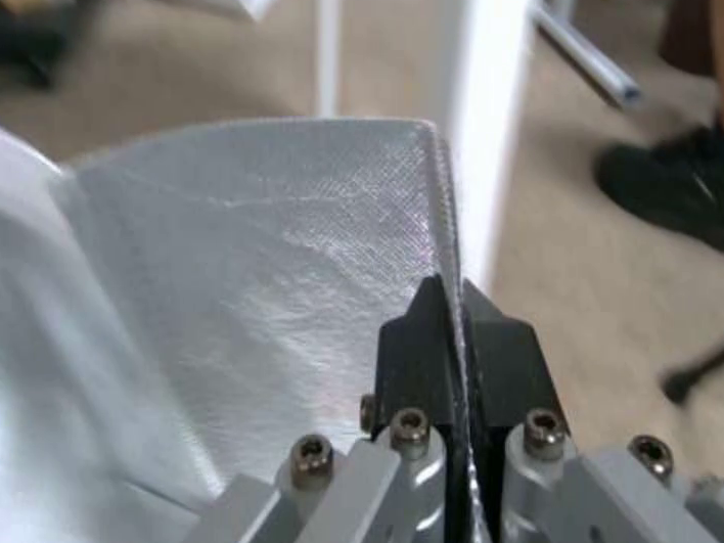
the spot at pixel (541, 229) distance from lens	68 centimetres
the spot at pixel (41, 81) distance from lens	87 centimetres
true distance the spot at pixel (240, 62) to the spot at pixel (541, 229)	64 centimetres
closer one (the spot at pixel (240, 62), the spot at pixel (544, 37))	the spot at pixel (240, 62)
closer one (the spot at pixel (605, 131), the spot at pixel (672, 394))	the spot at pixel (672, 394)
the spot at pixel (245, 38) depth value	108 centimetres
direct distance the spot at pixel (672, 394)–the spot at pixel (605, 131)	54 centimetres
